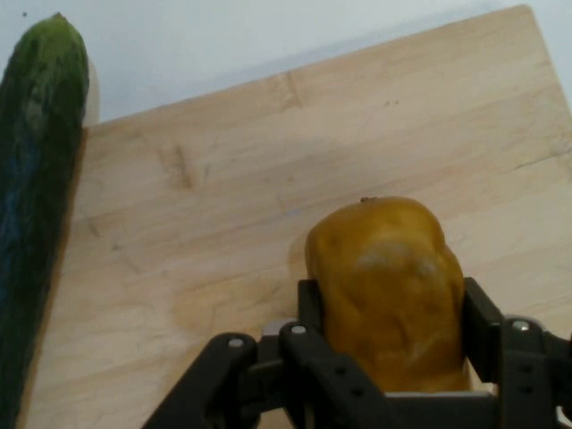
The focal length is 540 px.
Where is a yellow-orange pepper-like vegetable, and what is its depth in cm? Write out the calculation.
Position in the image: (389, 285)
Edge pixels: (322, 300), (463, 291)
Span in the image = √((463 − 322)² + (300 − 291)²) = 141 px
Physical span ≈ 4.3 cm
Depth = focal length × physical span ÷ span in the image = 540 × 4.3 ÷ 141 = 16.5 cm
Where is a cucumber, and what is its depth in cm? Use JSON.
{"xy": [37, 196], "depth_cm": 23.2}
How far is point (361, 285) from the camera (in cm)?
15.9
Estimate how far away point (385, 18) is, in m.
0.29
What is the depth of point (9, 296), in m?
0.23
